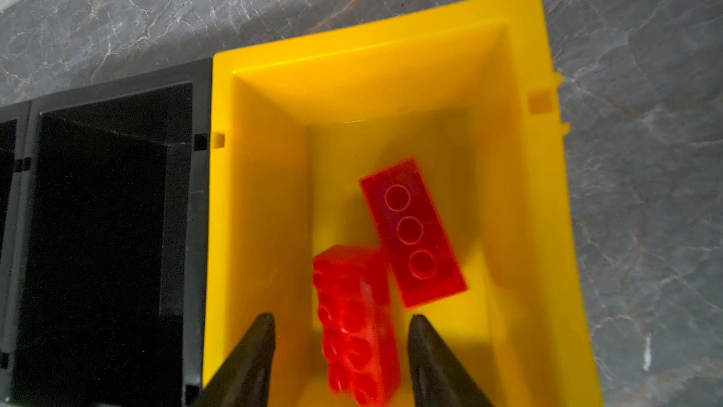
(1) Compare the bumpy red brick near column 358, row 328 and the yellow bin near column 349, row 49: which one is farther from the gripper's fingertips?
Solution: the yellow bin
(2) gripper moves left: farther from the flat red brick near column 413, row 231?
Solution: yes
(3) On the screen, to get to the flat red brick near column 413, row 231, which vertical direction does the bumpy red brick near column 358, row 328 need to take?
Solution: up
